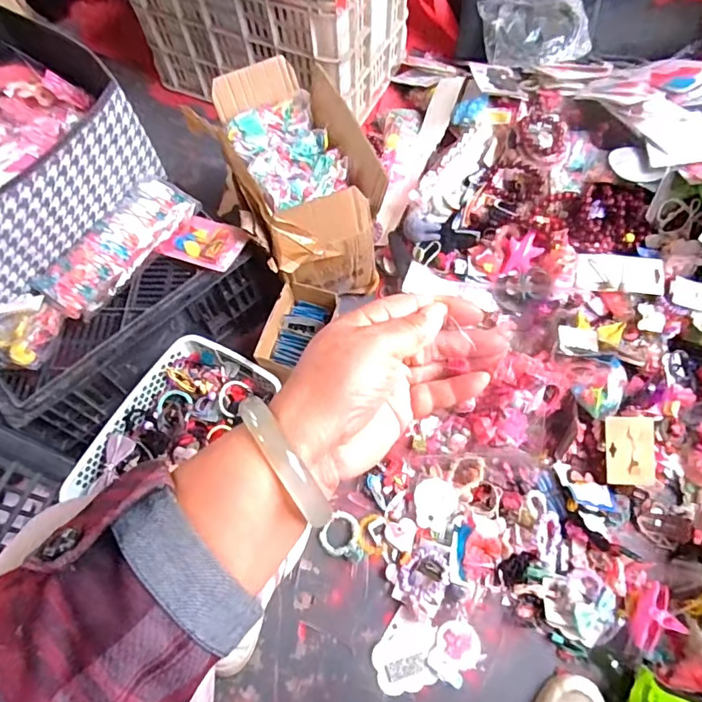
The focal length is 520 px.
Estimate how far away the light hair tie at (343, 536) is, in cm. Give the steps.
Edges: (340, 510), (340, 558)
True span ≈ 6.7 cm
Span in pixels = 558 - 510 = 48 px
Depth = focal length * true span / span in pixels = 520 * 6.7 / 48 = 72.6 cm
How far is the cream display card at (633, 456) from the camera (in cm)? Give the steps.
Edges: (630, 416), (630, 486)
True span ≈ 9.9 cm
Span in pixels = 486 - 416 = 70 px
Depth = focal length * true span / span in pixels = 520 * 9.9 / 70 = 73.5 cm
